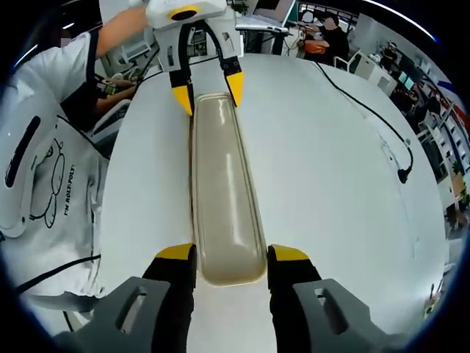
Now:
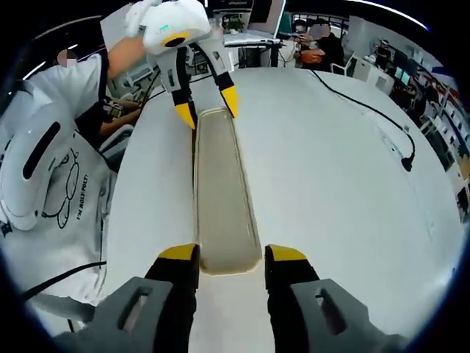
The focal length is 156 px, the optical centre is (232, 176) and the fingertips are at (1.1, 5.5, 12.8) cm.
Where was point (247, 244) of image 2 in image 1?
[251, 251]
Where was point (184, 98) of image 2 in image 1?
[183, 80]
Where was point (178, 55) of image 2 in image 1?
[181, 32]
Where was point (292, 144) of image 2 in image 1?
[294, 143]
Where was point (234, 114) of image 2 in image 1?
[237, 102]
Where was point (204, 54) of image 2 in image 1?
[212, 34]
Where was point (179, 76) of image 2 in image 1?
[180, 55]
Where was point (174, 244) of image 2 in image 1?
[171, 244]
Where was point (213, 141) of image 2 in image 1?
[212, 128]
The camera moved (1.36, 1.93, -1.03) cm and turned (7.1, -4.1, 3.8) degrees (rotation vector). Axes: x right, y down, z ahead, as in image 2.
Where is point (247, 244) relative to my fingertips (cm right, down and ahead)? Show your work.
In image 1: (251, 251)
Lens distortion: small
With the camera's turn undone = (251, 251) rotated by (-7.1, 4.1, -3.8) degrees = (270, 276)
Shift in y = 276 - 244 = 32 px
Pixels from centre = 276 - 176 = 100 px
Depth = (focal length × move down - pixels from centre × move ahead) / shift = (156 × 1.93 - 100 × (-1.03)) / 32 = (301.08 - (-103)) / 32 = 404.08 / 32 = 12.6 cm
Right of the camera ≈ 1.3 cm
Down from the camera ≈ 5.9 cm
From the fingertips = (right, down, depth) - fingertips = (1.3, 5.9, 12.6) - (1.1, 5.5, 12.8) = (0.2, 0.4, -0.2) cm
Between the fingers? yes
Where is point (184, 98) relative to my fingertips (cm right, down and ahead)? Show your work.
In image 1: (183, 80)
Lens distortion: too large to triangulate
Depth ≈ 19.1 cm
Right of the camera ≈ -6.7 cm
Down from the camera ≈ -11.0 cm
From the fingertips = (right, down, depth) - fingertips = (-6.7, -11.0, 19.1) - (1.1, 5.5, 12.8) = (-7.8, -16.5, 6.3) cm
Between the fingers? no
